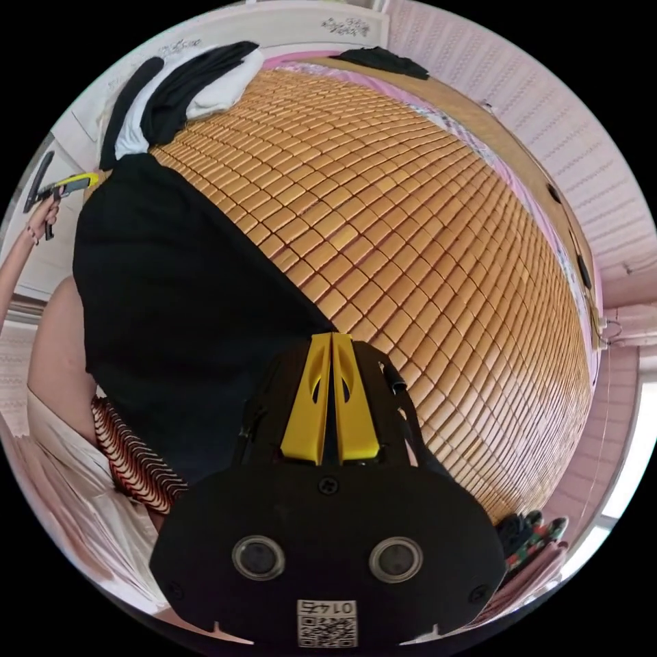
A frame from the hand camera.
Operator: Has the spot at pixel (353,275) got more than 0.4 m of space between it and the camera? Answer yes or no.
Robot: no
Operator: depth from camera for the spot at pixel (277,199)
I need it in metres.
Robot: 0.227
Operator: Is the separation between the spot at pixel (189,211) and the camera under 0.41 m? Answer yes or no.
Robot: yes
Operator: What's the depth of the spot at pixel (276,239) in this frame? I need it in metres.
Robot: 0.223
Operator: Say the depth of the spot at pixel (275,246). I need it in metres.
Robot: 0.222
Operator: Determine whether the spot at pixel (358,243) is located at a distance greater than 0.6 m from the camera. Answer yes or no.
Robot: no
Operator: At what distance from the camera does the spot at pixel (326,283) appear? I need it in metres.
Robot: 0.226
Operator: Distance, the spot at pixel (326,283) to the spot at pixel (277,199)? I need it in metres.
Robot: 0.147
